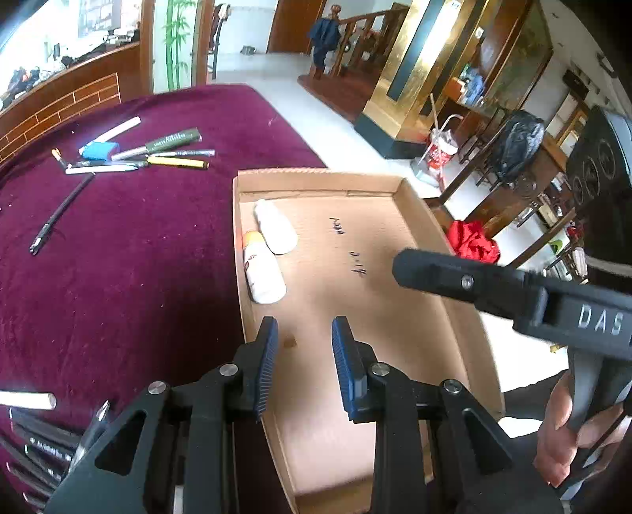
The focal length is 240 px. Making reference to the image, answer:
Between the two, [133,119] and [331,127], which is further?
[331,127]

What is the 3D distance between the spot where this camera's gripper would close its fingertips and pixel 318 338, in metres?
0.069

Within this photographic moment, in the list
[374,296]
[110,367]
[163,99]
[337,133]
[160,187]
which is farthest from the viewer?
[337,133]

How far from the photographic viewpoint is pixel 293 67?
287.9 cm

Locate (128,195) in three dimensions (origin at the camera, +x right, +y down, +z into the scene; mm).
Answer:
(-210, -78, 230)

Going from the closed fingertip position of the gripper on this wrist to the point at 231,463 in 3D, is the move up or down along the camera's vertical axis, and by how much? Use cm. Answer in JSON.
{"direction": "down", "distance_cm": 1.8}

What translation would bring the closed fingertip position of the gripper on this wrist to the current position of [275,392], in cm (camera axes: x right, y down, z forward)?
(-2.1, 6.5, 3.4)

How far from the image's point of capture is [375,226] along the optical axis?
266 mm

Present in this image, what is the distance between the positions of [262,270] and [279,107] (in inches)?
88.48

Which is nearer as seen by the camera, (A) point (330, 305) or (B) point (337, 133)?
(A) point (330, 305)

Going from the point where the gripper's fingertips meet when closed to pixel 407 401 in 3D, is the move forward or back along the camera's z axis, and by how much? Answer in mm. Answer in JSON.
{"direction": "back", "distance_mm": 71}

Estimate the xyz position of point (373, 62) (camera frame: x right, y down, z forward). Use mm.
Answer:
(861, -2466, 2216)

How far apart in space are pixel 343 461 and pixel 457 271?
16.4 cm

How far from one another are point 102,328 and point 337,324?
200 mm

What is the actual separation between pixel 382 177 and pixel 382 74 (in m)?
1.956

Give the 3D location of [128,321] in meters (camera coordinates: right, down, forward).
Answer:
(-0.151, 0.052, 0.165)

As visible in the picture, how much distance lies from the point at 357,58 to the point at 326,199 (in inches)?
131.82

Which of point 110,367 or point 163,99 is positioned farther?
point 163,99

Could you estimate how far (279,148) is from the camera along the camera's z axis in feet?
1.066

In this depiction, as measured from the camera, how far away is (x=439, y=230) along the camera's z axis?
0.770 ft

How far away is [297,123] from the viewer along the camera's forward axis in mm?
1816

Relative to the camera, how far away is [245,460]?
13.3cm

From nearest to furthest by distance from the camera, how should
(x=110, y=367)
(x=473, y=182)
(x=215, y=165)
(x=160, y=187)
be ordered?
(x=110, y=367) → (x=160, y=187) → (x=215, y=165) → (x=473, y=182)

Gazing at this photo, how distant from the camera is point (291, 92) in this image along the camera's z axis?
2.212m

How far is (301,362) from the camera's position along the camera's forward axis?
179 millimetres

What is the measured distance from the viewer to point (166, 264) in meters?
0.201

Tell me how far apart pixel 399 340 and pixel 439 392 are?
14.6 cm
